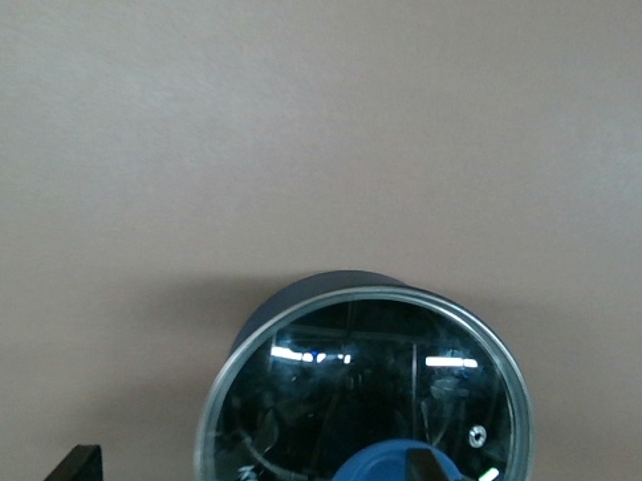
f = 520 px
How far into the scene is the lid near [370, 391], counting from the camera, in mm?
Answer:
252
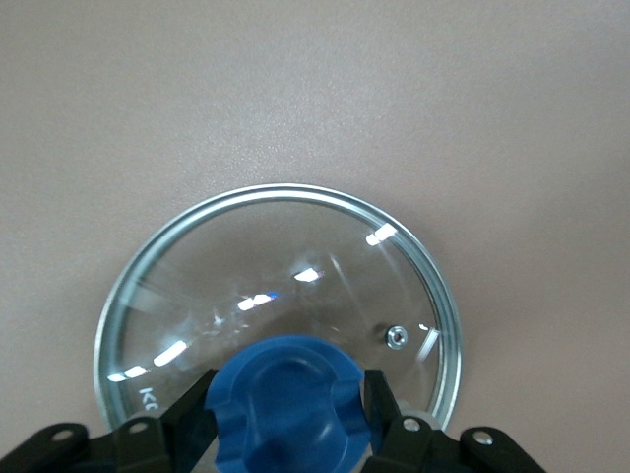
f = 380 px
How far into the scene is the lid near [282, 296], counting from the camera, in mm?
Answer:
178
